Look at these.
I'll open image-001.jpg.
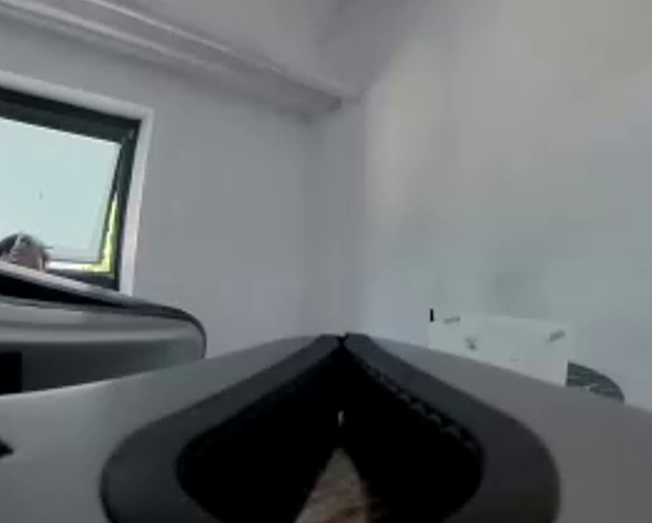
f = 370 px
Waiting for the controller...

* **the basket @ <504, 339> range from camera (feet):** 3.0
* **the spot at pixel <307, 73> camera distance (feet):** 6.0
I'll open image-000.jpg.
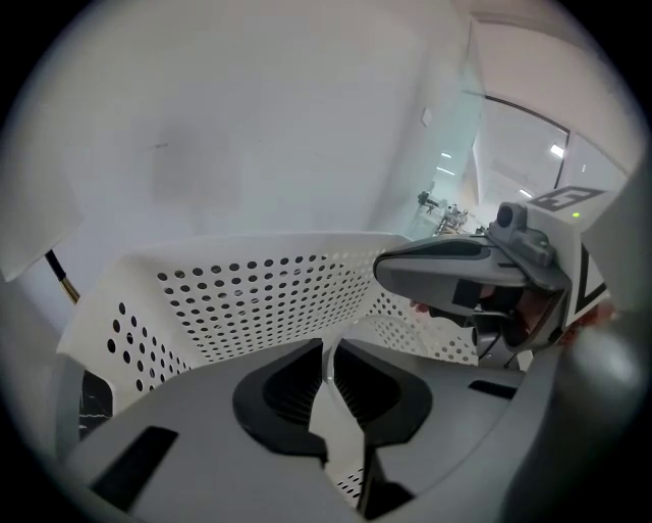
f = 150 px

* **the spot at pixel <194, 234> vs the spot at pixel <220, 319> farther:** spot at pixel <194, 234>
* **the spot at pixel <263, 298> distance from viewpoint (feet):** 0.5
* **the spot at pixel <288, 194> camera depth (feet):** 1.6
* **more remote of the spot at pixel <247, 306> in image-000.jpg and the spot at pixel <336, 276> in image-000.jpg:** spot at pixel <336, 276> in image-000.jpg
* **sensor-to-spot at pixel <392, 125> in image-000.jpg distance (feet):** 1.7
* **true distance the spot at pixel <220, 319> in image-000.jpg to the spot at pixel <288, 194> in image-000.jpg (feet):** 1.5
